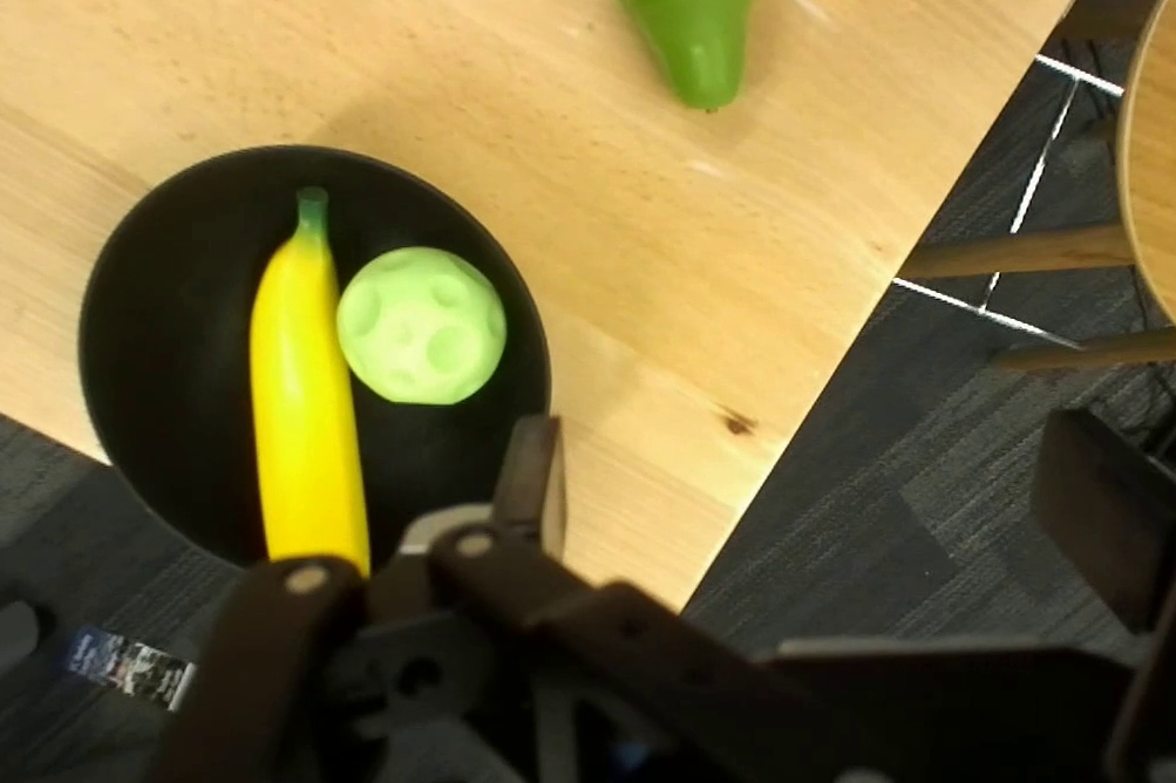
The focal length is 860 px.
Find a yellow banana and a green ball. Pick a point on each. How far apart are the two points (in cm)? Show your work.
Yellow banana: at (297, 363), depth ≈ 34.7 cm
Green ball: at (422, 326), depth ≈ 32.9 cm
Offset across the image ≈ 5.8 cm
Depth offset = 34.7 - 32.9 = 1.8 cm
Distance = sqrt(offset across the image^2 + depth offset^2) = sqrt(5.8^2 + 1.8^2) = 6.1 cm
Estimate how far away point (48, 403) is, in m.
0.386
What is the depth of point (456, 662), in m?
0.106
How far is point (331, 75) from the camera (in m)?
0.366
